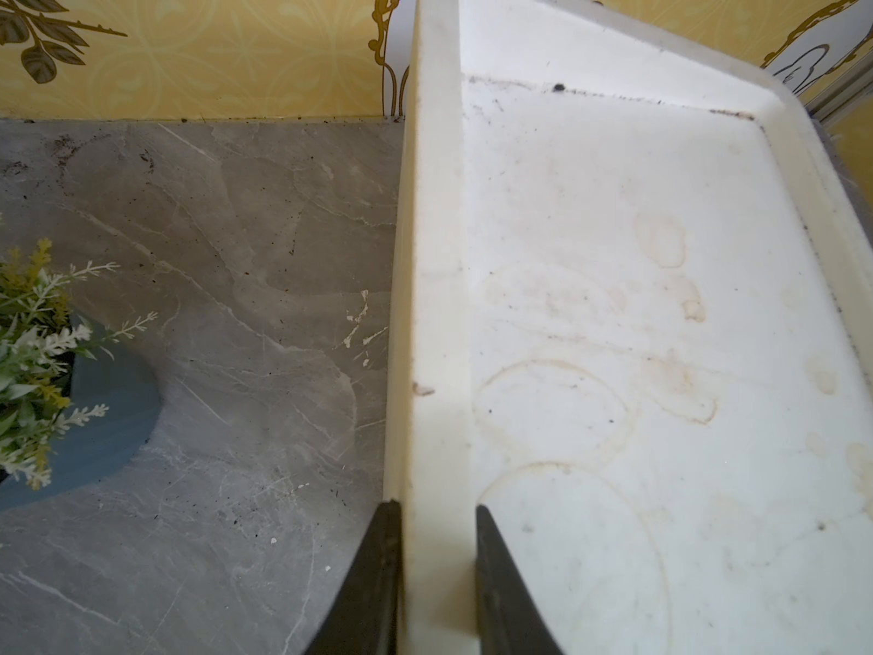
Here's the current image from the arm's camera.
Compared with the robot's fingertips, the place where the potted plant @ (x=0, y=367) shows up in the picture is higher.
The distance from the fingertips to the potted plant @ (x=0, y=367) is 8.1 in.
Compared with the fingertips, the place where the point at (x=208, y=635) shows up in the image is lower.
